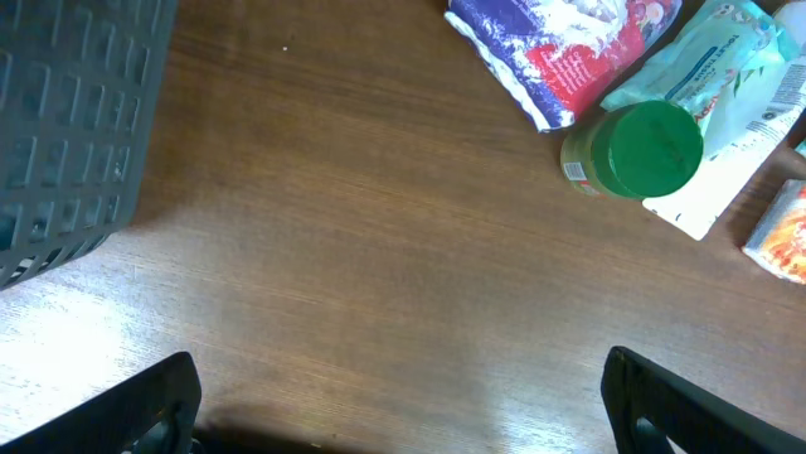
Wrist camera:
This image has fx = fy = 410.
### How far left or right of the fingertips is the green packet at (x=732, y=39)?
24.8 cm right

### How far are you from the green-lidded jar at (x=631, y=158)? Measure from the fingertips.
25.0 cm

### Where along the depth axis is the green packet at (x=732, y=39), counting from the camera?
30.5 cm

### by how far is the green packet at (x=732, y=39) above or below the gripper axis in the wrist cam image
6.5 cm up

